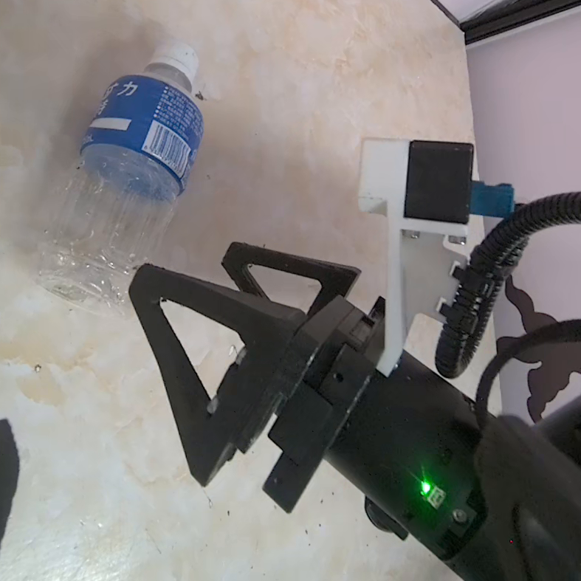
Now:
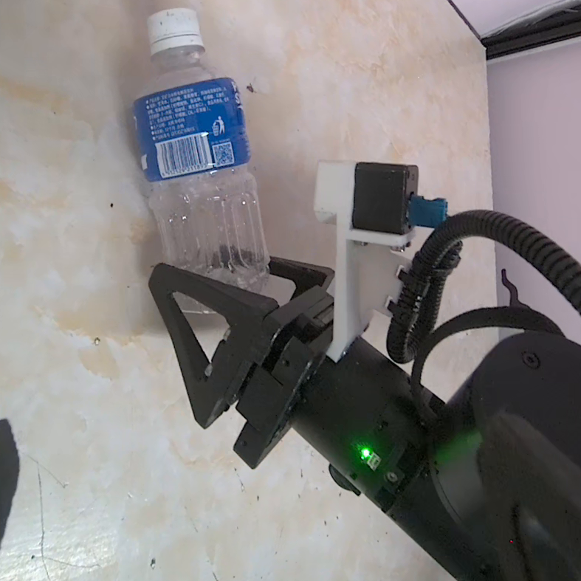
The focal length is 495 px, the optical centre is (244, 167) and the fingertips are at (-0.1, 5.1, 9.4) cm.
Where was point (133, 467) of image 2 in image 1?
[86, 493]
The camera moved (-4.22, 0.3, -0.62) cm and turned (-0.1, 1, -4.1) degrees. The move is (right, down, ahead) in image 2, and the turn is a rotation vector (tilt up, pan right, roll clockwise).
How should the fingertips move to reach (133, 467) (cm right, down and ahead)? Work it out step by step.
In image 1: (86, 493)
Lens distortion: small
Without the rotation = (86, 493) rotated by (0.1, -1, 4.1) degrees = (54, 481)
Parallax in x = 54 - 133 = -79 px
Pixels from centre = 54 - 244 = -190 px
Depth = (focal length * move right - pixels from centre * move ahead) / parallax = (495 * (-4.22) - (-190) * (-0.62)) / (-79) = (-2088.9 - 117.8) / (-79) = -2206.7 / (-79) = 27.9 cm
Right of the camera: about -6.3 cm
Down from the camera: about 15.8 cm
From the fingertips = (right, down, depth) - fingertips = (-6.3, 15.8, 27.9) - (-0.1, 5.1, 9.4) = (-6.2, 10.7, 18.5) cm
Between the fingers? no
